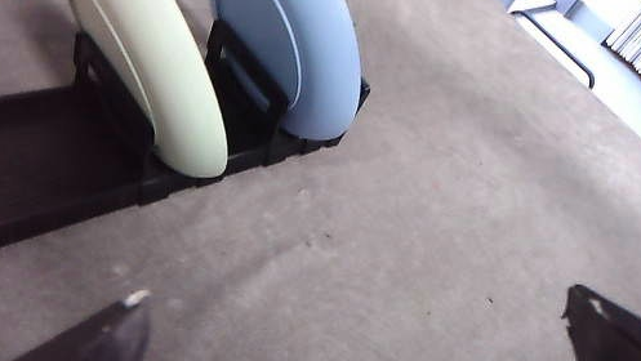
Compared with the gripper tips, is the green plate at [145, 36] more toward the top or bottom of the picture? top
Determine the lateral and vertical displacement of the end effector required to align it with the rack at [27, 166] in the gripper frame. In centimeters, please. left 23.7, down 7.7
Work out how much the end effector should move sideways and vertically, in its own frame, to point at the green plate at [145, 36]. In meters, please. left 0.119, up 0.024
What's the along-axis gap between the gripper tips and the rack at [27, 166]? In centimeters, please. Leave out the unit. 28.8
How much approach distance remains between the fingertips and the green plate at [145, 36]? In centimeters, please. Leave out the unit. 22.3
